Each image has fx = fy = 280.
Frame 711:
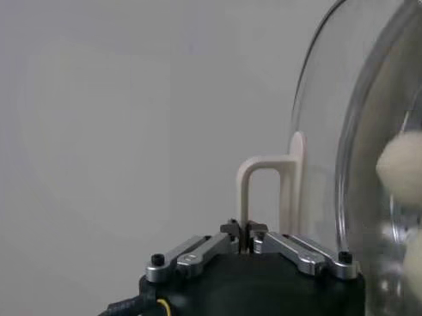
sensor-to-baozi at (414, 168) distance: 0.260 m
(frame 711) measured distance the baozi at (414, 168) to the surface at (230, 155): 0.308 m
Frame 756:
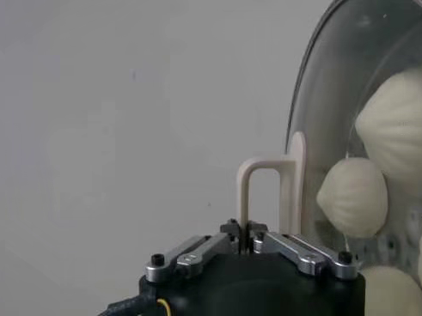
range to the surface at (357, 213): 0.245 m
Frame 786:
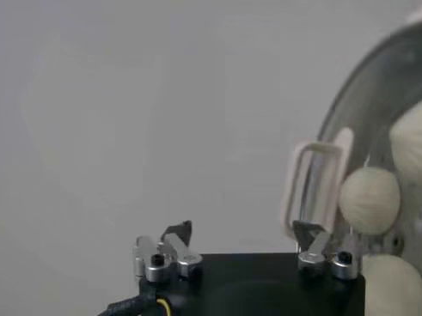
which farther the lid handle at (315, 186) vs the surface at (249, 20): The surface at (249, 20)
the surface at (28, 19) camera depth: 0.540 m
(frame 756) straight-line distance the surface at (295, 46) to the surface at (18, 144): 0.512 m
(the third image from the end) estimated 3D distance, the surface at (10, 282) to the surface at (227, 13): 0.657 m
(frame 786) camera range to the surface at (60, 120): 0.548 m
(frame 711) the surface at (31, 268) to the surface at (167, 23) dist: 0.532 m
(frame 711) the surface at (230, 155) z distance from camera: 0.523 m
